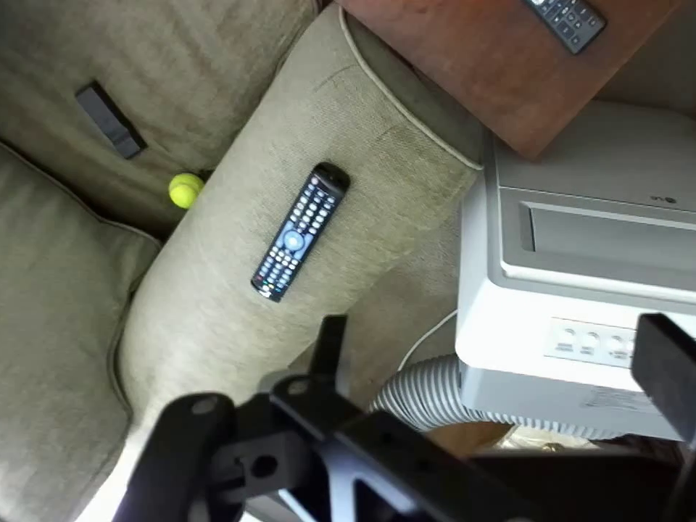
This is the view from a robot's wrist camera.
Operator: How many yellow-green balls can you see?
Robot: I can see one yellow-green ball.
Operator: From the camera, how far is the remote at (300, 232), in metres? Number only.
Robot: 0.665
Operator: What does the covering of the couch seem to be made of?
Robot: The couch covering seems to be made of woven fabric.
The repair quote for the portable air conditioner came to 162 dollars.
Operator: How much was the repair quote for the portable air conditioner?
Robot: The repair quote was 162 dollars.
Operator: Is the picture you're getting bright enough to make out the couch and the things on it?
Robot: Yes, the scene is bright enough to make out the couch and the things on it.
